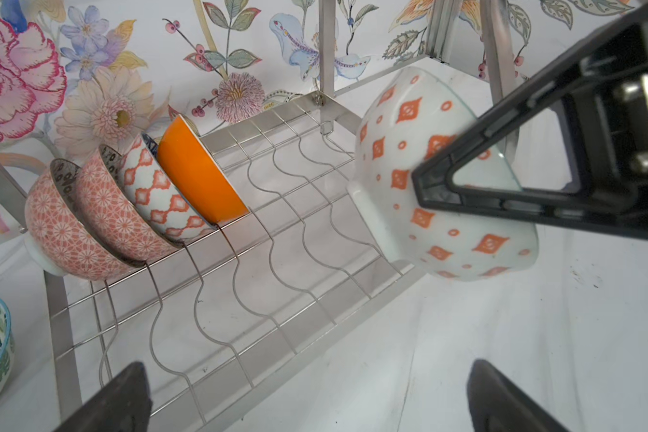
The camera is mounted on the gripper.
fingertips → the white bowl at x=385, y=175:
0.080 m.
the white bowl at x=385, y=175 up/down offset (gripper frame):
0.033 m up.
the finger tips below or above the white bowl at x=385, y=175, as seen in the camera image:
Below.
